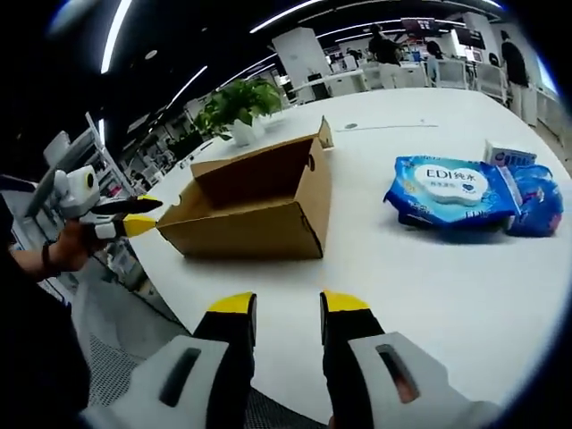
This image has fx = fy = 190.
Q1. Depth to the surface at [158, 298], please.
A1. roughly 26.7 centimetres

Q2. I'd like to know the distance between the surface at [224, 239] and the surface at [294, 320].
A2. roughly 13.7 centimetres

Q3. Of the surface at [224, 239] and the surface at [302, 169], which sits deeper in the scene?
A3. the surface at [302, 169]

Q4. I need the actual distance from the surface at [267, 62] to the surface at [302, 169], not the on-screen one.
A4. roughly 630.0 centimetres

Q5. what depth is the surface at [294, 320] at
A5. roughly 17.2 centimetres

